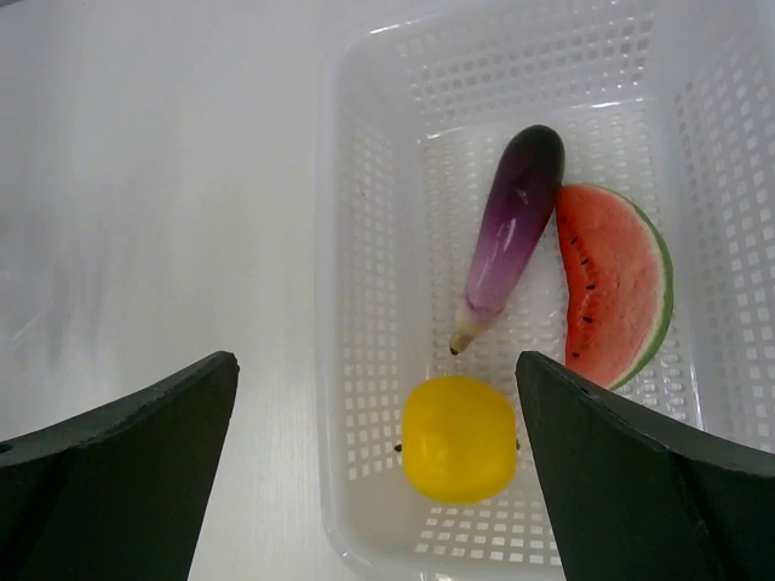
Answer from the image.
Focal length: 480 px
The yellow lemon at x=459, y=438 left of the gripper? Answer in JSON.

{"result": false}

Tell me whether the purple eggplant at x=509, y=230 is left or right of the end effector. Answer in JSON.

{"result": "right"}

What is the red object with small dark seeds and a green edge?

It is a slice of watermelon.

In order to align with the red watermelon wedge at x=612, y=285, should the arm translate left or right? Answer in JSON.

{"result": "right"}

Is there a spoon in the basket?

No, there is no spoon in the basket.

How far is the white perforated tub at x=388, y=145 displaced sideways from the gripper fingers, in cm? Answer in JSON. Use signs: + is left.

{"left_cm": -0.5}

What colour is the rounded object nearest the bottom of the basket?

Bright yellow

